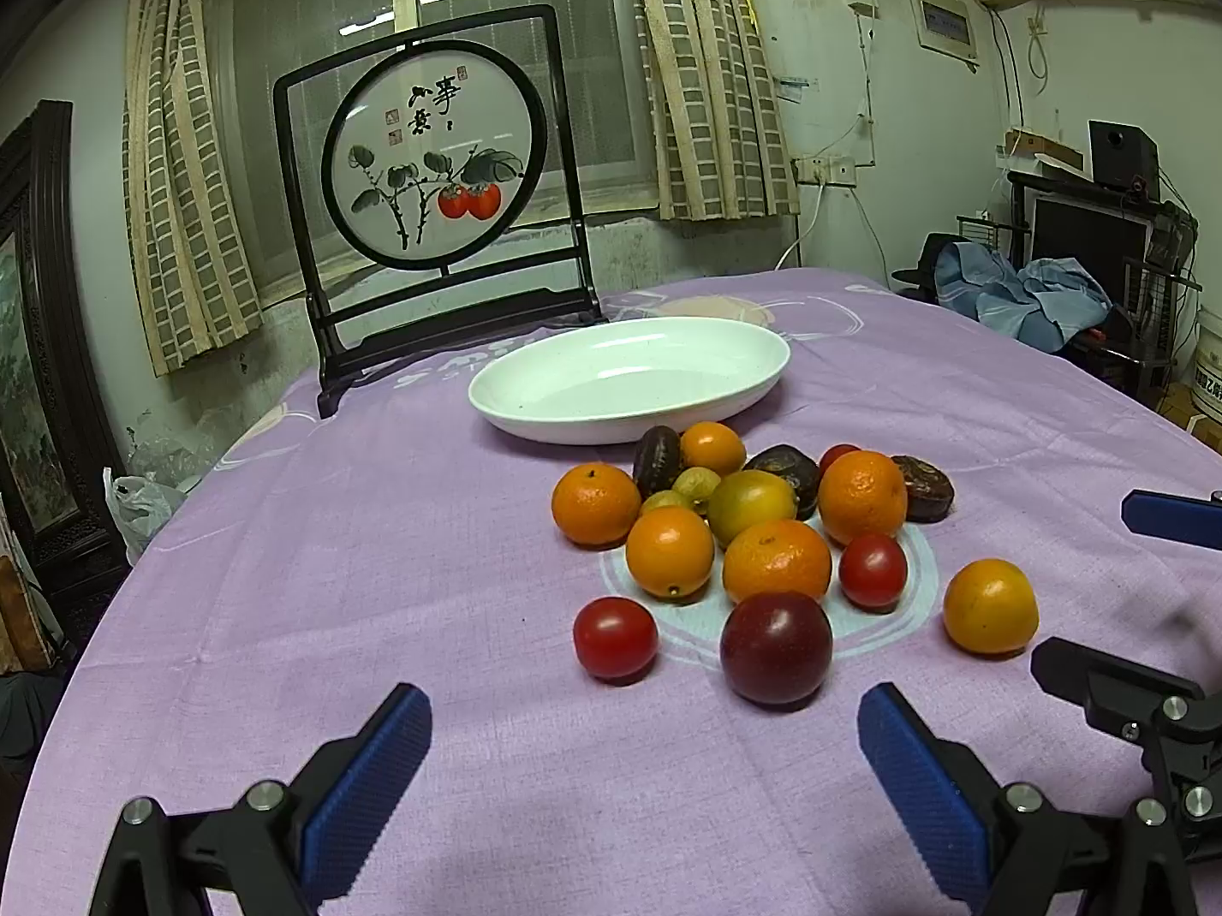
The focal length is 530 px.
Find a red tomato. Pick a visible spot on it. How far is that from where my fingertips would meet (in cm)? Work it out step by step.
Where the fingertips would meet: at (641, 673), depth ≈ 13.1 cm
Red tomato: at (615, 637), depth ≈ 17.9 cm
Forward = object depth − fingertip depth = 17.9 − 13.1 = 4.8 cm
Right of the fingertips ≈ -0.9 cm
Down from the fingertips ≈ 0.0 cm
Total distance = √(forward² + right² + down²) = √(4.8² + (-0.9)² + 0.0²) = 4.9 cm
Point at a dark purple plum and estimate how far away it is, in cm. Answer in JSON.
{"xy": [776, 648], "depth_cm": 15.6}
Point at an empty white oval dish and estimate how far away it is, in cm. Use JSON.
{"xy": [630, 391], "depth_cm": 41.1}
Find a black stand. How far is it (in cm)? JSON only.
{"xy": [438, 199], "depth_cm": 48.8}
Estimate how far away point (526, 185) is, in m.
0.474
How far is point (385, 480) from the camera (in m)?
0.341
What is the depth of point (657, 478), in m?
0.264
